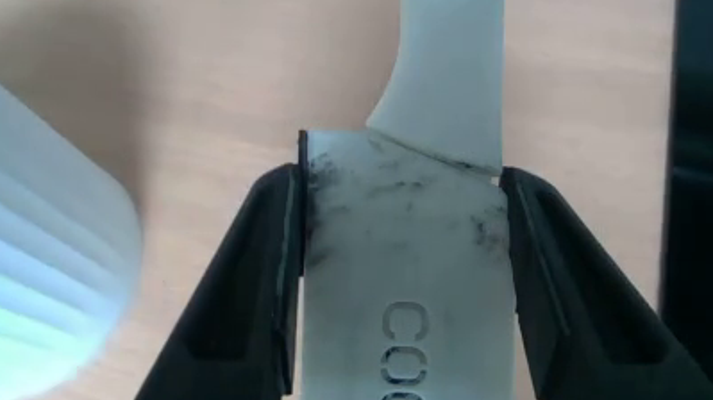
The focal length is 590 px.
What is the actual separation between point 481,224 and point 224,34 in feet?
1.40

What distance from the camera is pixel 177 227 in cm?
42.6

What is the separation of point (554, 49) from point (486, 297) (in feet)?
1.34

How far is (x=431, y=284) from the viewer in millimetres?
121

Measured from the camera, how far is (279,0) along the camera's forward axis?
0.51 m

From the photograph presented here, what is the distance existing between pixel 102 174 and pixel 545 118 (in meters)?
0.32

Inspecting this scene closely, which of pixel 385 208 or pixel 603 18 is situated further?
pixel 603 18

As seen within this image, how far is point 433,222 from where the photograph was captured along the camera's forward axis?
0.404 ft

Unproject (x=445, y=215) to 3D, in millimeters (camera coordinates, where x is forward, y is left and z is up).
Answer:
(123, -19, -3)

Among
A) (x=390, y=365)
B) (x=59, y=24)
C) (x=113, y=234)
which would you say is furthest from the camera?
(x=59, y=24)

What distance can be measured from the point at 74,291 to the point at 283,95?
218 mm

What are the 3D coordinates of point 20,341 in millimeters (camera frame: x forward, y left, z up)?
(316, 182, -77)

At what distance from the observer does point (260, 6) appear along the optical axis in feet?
1.68

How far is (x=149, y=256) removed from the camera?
0.42 meters

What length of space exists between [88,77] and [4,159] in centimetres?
24.5

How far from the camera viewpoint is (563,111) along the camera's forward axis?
1.485 feet

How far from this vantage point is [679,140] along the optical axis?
43.6 cm

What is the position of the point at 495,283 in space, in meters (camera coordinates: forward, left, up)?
(0.121, -0.029, -0.017)

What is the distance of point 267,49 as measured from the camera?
0.49 m

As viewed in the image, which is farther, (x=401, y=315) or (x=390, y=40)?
(x=390, y=40)

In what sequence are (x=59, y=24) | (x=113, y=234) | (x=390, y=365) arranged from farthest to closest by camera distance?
(x=59, y=24), (x=113, y=234), (x=390, y=365)

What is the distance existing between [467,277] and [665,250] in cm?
34.0

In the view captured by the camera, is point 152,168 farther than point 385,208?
Yes
